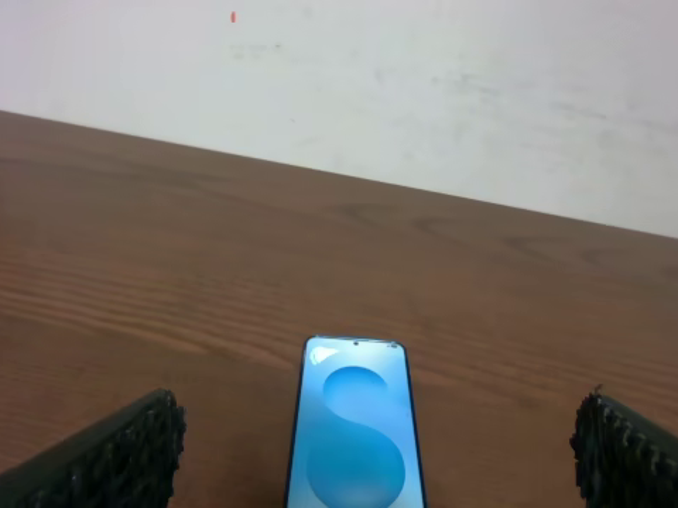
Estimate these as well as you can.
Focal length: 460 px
For alignment with the phone located at (x=356, y=452), what lateral step should the arm take, in centimeters? Answer in JSON. Count right as positive.
Answer:
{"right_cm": -1.5}
Camera frame question: should the TCP go up or down to point at the phone located at (x=356, y=452)? Answer in JSON.
Answer:
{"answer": "down"}
How much reach is still needed along the approach axis to get level with the phone located at (x=356, y=452), in centimeters? Answer in JSON.
Answer:
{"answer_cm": 11.8}
